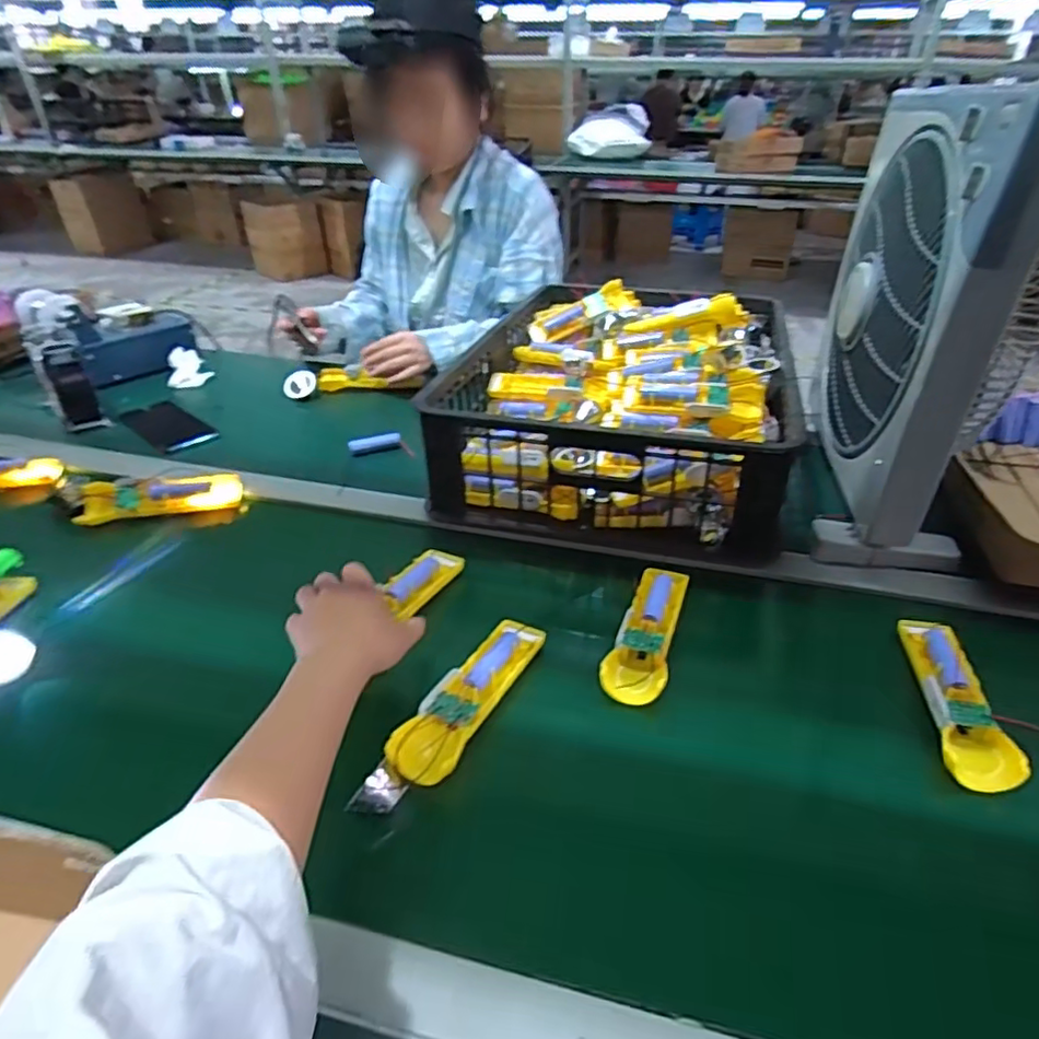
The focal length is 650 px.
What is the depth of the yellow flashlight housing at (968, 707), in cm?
53.2
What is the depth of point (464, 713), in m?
0.517
